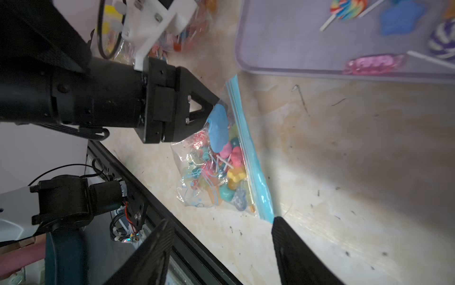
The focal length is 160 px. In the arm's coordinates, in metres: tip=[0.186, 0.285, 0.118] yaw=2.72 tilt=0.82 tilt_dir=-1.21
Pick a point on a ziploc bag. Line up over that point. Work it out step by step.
Ziploc bag: at (221, 175)
Spot straight below the gripper: (281, 192)
Gap right in the image ≈ -0.077 m
Gap up in the image ≈ 0.013 m
Image right, in the arm's axes = (cos(yaw), sin(yaw)) = (cos(2.72), sin(2.72)) = (-0.912, 0.409)
Image up, in the arm's axes = (-sin(yaw), cos(yaw)) = (-0.409, -0.912)
Move = gap right * image right + gap up * image up = -0.077 * (-0.912, 0.409) + 0.013 * (-0.409, -0.912) = (0.065, -0.043) m
Goal = tip + move = (0.186, 0.285) + (0.065, -0.043) = (0.251, 0.242) m
Length of the move = sqrt(0.065^2 + (-0.043)^2) = 0.078 m
Lined up to begin with (within 0.02 m)? 0.078 >= 0.02, so no
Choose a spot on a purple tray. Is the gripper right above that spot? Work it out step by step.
Purple tray: at (282, 45)
Spot straight below the gripper: (281, 192)
Gap right in the image ≈ 0.008 m
Gap up in the image ≈ 0.158 m
Image right, in the arm's axes = (cos(yaw), sin(yaw)) = (cos(2.72), sin(2.72)) = (-0.912, 0.409)
Image up, in the arm's axes = (-sin(yaw), cos(yaw)) = (-0.409, -0.912)
Move = gap right * image right + gap up * image up = 0.008 * (-0.912, 0.409) + 0.158 * (-0.409, -0.912) = (-0.072, -0.141) m
Goal = tip + move = (0.186, 0.285) + (-0.072, -0.141) = (0.114, 0.144) m
Length of the move = sqrt((-0.072)^2 + (-0.141)^2) = 0.158 m
Lined up (within 0.02 m)? 0.158 >= 0.02, so no
